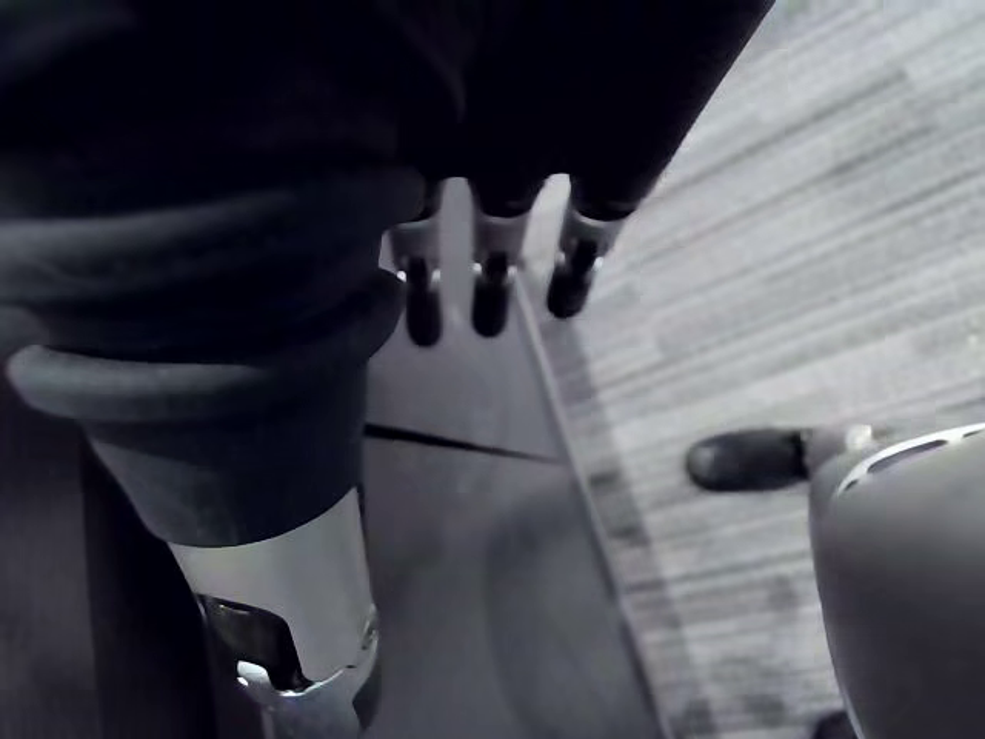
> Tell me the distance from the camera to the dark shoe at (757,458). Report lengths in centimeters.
I'd estimate 51.4 cm.
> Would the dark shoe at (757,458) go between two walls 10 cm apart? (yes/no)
yes
